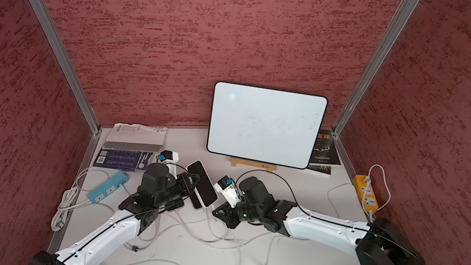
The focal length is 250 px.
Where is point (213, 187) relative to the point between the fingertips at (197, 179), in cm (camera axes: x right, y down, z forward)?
5.0, 2.3, -3.0
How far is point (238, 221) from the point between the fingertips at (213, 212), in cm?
10.3
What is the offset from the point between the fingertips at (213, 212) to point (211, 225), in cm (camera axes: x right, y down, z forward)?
-0.5, 6.6, 8.1
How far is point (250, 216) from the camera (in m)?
0.718
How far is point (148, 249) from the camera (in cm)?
85.4
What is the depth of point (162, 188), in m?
0.655
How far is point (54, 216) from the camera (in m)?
0.926
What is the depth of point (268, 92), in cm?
94.4
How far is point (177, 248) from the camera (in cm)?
88.1
